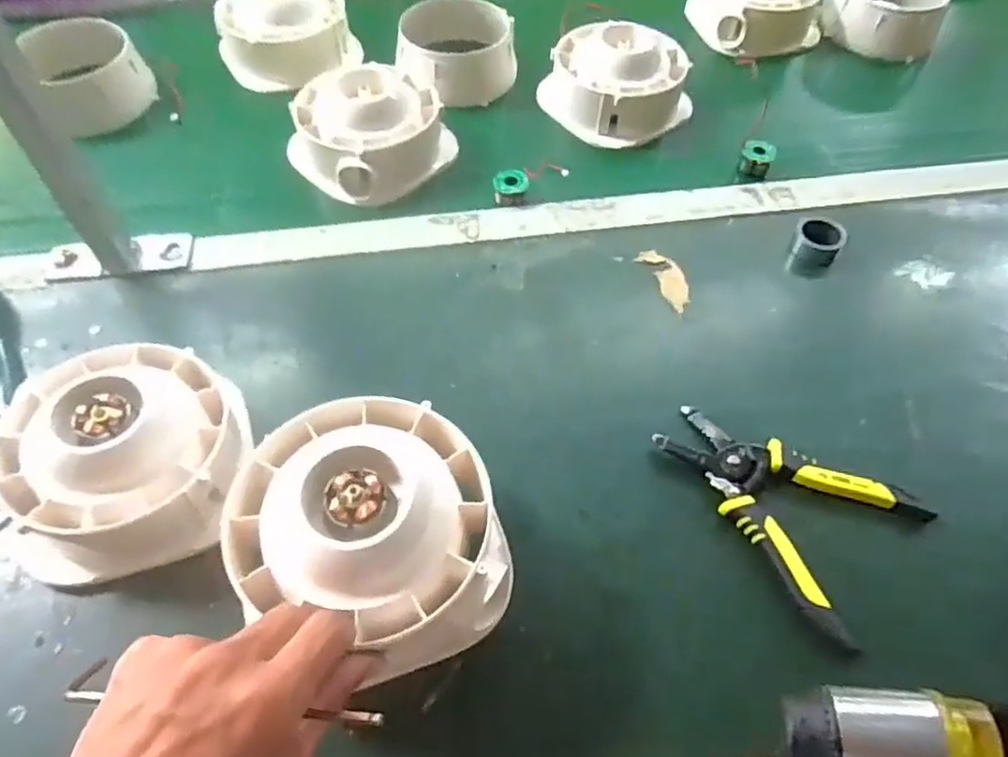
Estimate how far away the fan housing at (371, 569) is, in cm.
33.8
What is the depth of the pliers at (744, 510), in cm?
42.3
